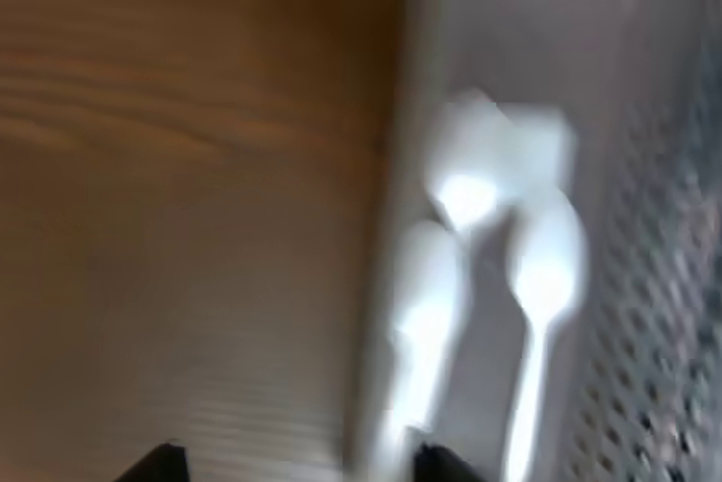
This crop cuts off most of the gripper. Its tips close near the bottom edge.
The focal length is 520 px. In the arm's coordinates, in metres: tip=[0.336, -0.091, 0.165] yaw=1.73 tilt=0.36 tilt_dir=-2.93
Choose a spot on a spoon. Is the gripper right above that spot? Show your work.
Spoon: pixel (549, 242)
Going straight down, the gripper lands at: (302, 321)
Offset right in the image ~ 0.126 m
Offset up in the image ~ 0.043 m
Image right, in the arm's axes = (cos(yaw), sin(yaw)) = (cos(1.73), sin(1.73)) = (-0.159, 0.987)
Image up, in the arm's axes = (-sin(yaw), cos(yaw)) = (-0.987, -0.159)
Move = offset right * image right + offset up * image up = 0.126 * (-0.159, 0.987) + 0.043 * (-0.987, -0.159) = (-0.062, 0.118) m
Target = tip + move = (0.336, -0.091) + (-0.062, 0.118) = (0.274, 0.027) m
Length of the move = sqrt((-0.062)**2 + 0.118**2) = 0.133 m
Lined up (within 0.02 m)? 0.133 >= 0.02, so no
